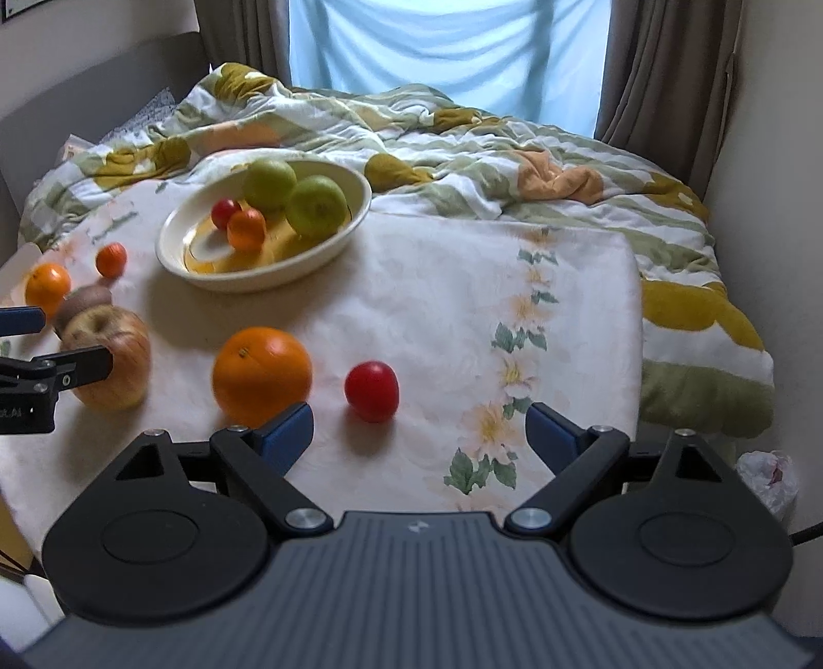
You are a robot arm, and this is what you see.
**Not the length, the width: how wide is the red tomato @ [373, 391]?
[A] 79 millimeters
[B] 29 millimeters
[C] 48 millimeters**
[B]

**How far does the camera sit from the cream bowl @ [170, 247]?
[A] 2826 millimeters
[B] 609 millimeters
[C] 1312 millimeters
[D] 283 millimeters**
[D]

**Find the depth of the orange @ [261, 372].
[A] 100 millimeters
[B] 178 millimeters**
[B]

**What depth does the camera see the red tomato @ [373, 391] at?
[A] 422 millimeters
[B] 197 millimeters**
[B]

